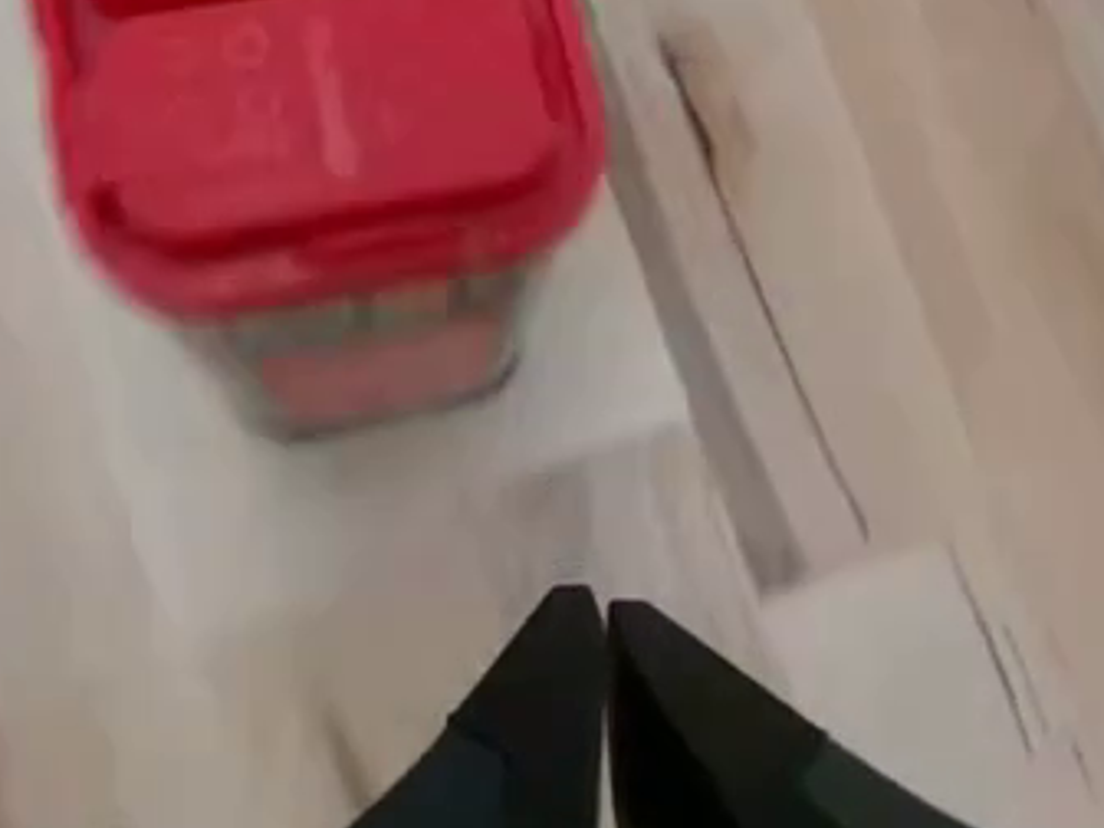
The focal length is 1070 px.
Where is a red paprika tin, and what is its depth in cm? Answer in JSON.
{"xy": [326, 100], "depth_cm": 9.0}
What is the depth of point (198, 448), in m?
0.166
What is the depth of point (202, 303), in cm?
9.0
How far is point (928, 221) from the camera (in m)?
0.182
